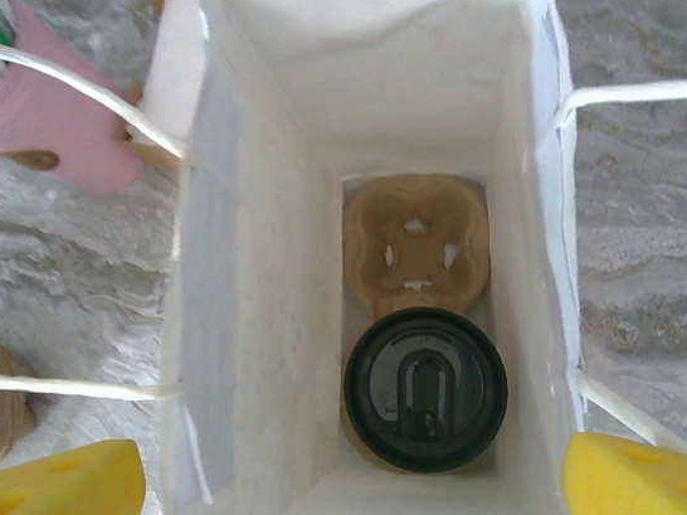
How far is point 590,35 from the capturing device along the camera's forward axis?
16.45 inches

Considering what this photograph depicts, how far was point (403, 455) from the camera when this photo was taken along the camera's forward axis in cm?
24.8

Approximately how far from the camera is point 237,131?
0.20 m

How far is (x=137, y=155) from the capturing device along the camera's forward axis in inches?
18.08

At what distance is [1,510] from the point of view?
0.230ft

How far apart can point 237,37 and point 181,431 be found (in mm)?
149

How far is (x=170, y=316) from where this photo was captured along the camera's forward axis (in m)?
0.15

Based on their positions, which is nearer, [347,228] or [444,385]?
[444,385]

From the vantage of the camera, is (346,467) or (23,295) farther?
(23,295)

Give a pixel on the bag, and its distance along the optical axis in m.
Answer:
(247,287), 0.209 m

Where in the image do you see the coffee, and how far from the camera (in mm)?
[424, 390], 255 mm

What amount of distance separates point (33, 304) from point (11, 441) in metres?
0.13

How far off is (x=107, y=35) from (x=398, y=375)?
485 millimetres

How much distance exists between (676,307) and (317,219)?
276 millimetres

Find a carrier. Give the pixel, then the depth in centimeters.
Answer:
[415, 241], 40.8 centimeters

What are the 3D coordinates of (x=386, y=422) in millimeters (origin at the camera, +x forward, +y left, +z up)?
(253, -23, -86)

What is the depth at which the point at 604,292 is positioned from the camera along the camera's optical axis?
0.37 metres

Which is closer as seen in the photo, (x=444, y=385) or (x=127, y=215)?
(x=444, y=385)

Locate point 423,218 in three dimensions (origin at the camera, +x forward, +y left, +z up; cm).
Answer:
(40.1, -6.5, 3.2)

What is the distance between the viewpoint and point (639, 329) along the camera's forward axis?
1.192 feet
